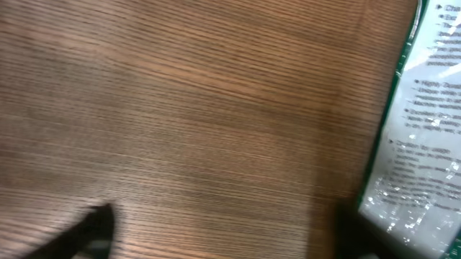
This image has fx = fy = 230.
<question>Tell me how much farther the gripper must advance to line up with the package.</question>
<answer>about 0.070 m</answer>
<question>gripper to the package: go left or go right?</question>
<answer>right</answer>
